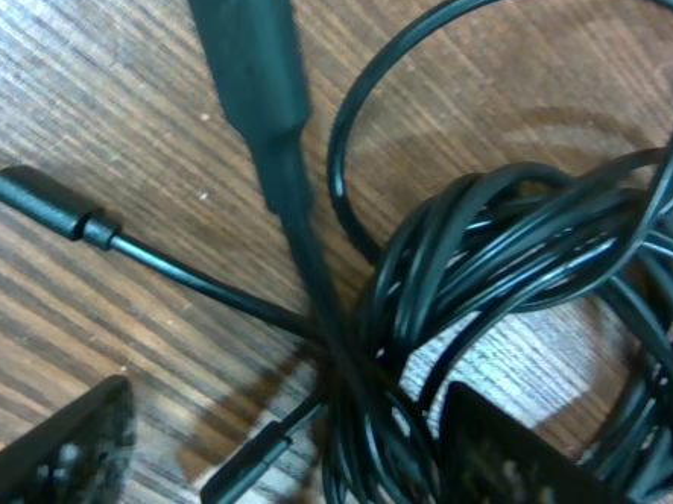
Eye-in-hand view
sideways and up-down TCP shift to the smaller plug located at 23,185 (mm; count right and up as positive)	-44, 43
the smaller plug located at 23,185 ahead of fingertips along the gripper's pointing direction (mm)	6
